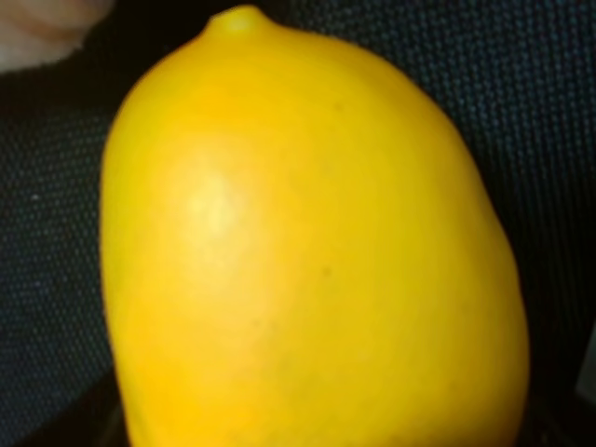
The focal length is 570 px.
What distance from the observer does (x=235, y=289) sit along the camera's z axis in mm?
75

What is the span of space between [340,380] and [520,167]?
63 mm

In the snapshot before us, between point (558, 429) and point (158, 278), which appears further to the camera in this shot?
point (558, 429)

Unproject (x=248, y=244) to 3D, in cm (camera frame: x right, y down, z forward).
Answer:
(-0.7, 0.3, 7.5)

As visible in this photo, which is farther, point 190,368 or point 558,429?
point 558,429

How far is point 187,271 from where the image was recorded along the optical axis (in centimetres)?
7.7

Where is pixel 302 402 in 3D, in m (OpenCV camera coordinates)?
(0.000, 0.024, 0.076)

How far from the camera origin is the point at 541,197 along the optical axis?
0.116 meters

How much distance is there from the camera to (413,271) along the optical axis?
0.079 m

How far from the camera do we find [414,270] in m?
0.079

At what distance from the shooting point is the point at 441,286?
0.264 feet

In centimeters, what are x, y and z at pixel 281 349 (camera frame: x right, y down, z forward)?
(-0.2, 1.7, 7.5)

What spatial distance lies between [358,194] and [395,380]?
0.026 meters

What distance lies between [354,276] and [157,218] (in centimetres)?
2.8

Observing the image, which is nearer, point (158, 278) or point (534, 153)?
point (158, 278)

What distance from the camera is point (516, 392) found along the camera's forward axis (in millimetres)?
86

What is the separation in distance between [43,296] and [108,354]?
2.0cm

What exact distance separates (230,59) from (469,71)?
50 mm

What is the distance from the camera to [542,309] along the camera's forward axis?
12.4cm

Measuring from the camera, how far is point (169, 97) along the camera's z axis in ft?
0.266

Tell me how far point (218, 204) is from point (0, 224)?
3.02 inches
